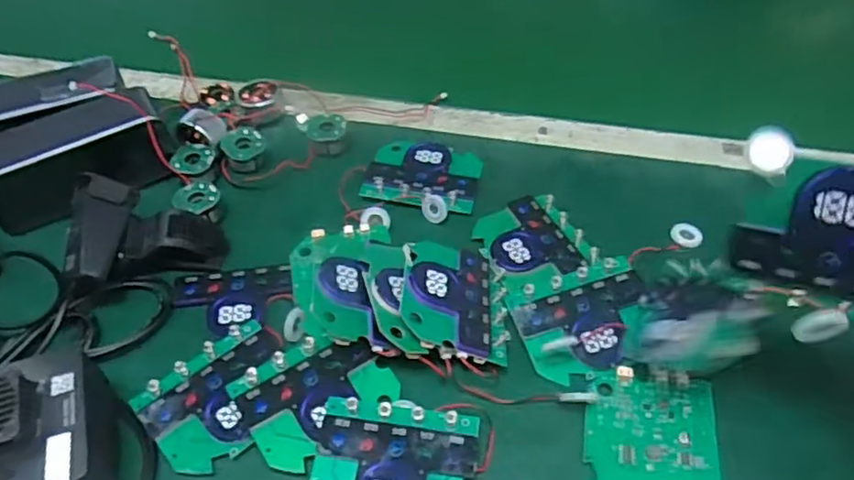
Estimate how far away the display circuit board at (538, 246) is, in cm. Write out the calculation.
Edge pixels: (487, 257), (567, 213)
True size ≈ 6.1 cm
Size in the image = √((567 - 487)² + (257 - 213)²) = 91 px
Focal length ≈ 660 px
Depth = focal length × true size / size in the image = 660 × 6.1 / 91 = 44.2 cm
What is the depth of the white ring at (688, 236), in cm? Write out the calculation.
Edge pixels: (669, 234), (703, 234)
True size ≈ 2.3 cm
Size in the image = 703 - 669 = 34 px
Depth = focal length × true size / size in the image = 660 × 2.3 / 34 = 44.6 cm
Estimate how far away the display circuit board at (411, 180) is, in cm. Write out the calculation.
Edge pixels: (369, 165), (478, 183)
True size ≈ 8.3 cm
Size in the image = √((478 - 369)² + (183 - 165)²) = 110 px
Depth = focal length × true size / size in the image = 660 × 8.3 / 110 = 49.8 cm
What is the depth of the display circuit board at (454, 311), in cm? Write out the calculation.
Edge pixels: (457, 249), (457, 358)
True size ≈ 6.6 cm
Size in the image = 358 - 249 = 109 px
Depth = focal length × true size / size in the image = 660 × 6.6 / 109 = 40.0 cm
